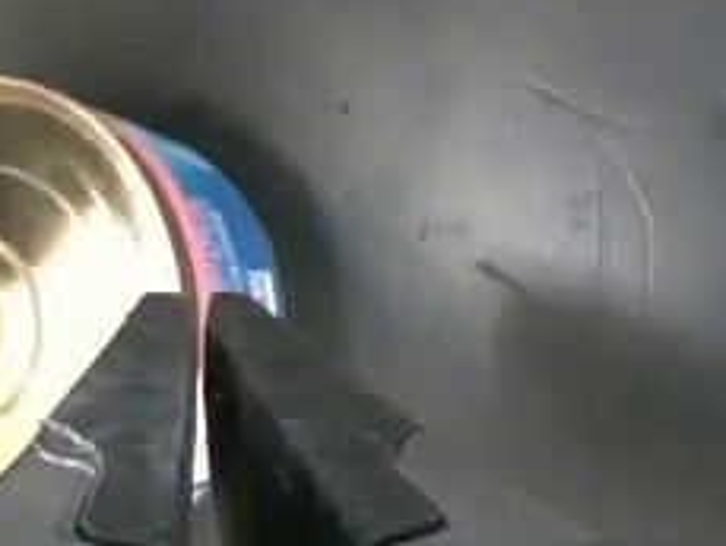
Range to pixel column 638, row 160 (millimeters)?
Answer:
172 mm.
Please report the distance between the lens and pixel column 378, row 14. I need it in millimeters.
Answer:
187 mm.
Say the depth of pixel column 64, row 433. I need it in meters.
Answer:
0.072 m.
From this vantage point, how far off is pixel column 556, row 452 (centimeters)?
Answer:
17.6 cm.
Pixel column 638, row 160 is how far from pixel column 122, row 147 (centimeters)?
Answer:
8.0 cm.
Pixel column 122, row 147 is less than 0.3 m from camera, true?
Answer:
Yes.
